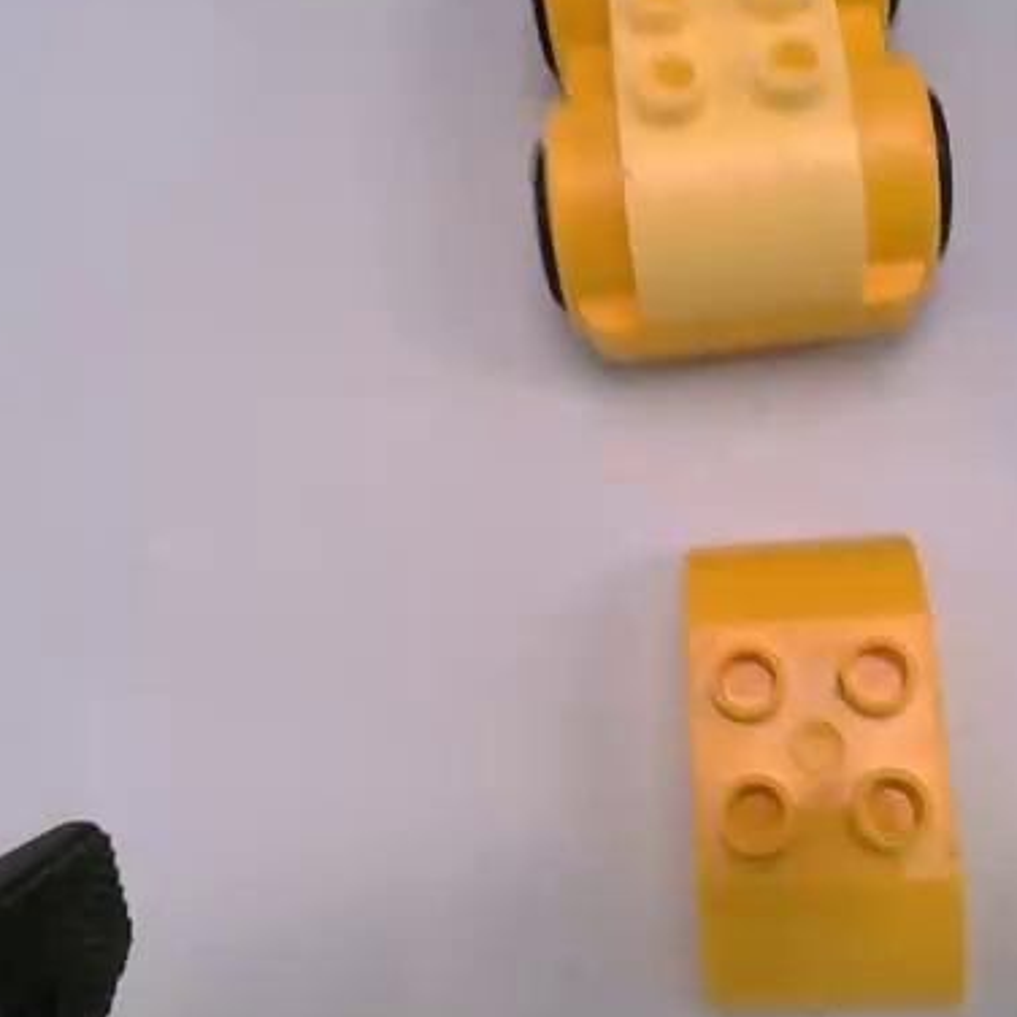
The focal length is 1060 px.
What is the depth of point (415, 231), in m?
0.19
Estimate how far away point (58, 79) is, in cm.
21.4
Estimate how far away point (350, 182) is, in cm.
19.5
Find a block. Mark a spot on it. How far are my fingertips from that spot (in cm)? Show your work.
Where the fingertips would meet: pixel (631, 877), depth ≈ 9.5 cm
Block: pixel (826, 904), depth ≈ 12.3 cm
Forward = object depth - fingertip depth = 12.3 - 9.5 = 2.8 cm
Right of the fingertips ≈ 2.3 cm
Down from the fingertips ≈ 1.4 cm
Straight-line distance = √(forward² + right² + down²) = √(2.8² + 2.3² + 1.4²) = 3.9 cm
